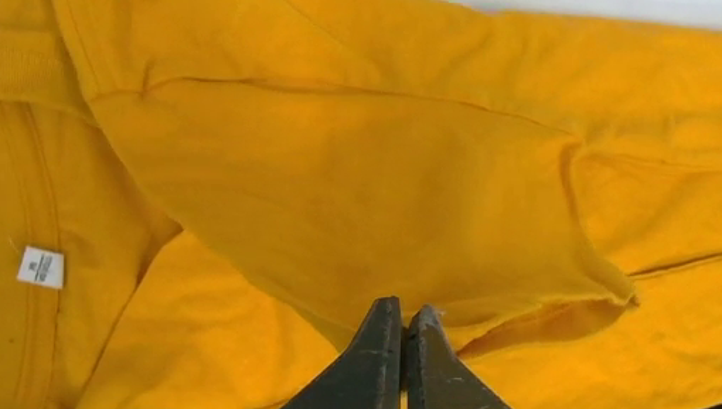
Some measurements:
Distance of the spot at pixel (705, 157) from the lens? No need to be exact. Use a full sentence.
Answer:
Seen from the camera, the spot at pixel (705, 157) lies at a depth of 0.35 meters.
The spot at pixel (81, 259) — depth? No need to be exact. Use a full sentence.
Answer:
The z-distance from the camera to the spot at pixel (81, 259) is 0.26 meters.
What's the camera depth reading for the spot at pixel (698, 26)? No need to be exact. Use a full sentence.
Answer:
Measured from the camera, the spot at pixel (698, 26) is 0.36 meters away.
